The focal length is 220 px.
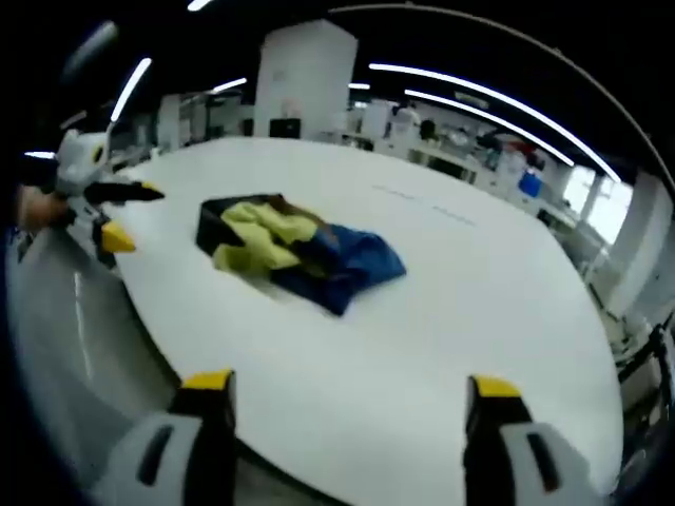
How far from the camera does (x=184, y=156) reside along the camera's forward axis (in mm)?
830

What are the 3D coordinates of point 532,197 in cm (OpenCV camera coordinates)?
(197.6, -81.8, 167.6)

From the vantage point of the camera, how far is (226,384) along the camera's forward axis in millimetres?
83

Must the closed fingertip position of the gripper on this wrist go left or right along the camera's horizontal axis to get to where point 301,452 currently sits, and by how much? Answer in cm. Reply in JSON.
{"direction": "left", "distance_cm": 4.4}

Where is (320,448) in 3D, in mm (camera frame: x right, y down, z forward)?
(-20, 124, 121)

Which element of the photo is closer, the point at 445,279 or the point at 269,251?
the point at 269,251

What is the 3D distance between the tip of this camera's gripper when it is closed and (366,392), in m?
0.053

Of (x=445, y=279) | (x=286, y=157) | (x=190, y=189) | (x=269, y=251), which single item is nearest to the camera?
(x=269, y=251)

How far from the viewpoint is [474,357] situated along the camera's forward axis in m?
0.195

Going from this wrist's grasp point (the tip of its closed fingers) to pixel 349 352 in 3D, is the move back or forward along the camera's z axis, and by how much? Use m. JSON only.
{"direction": "forward", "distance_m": 0.061}

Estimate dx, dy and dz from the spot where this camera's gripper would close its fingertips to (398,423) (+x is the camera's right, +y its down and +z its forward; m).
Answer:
(0.028, 0.062, 0.014)

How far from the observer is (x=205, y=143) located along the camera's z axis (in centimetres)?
118.4

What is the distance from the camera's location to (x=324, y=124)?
2.614 meters

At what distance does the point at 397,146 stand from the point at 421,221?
212.7 cm

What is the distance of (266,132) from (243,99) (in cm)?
98.2

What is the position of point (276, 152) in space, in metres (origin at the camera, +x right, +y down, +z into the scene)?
(-0.316, -0.537, 0.841)

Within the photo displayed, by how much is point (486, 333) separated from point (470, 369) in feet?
0.203

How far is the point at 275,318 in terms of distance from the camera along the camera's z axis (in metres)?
0.205

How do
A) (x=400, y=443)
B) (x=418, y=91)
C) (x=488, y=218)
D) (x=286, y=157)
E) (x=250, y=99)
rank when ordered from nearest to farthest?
(x=400, y=443) < (x=488, y=218) < (x=286, y=157) < (x=250, y=99) < (x=418, y=91)

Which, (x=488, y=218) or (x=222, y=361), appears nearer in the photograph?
(x=222, y=361)

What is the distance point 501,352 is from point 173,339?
0.350 meters

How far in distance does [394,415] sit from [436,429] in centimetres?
3.8

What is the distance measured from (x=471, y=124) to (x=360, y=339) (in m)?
6.720

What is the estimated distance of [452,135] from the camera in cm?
453.4

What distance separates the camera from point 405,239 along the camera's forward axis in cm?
35.8

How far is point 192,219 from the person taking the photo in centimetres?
32.8

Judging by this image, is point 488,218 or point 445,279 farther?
point 488,218
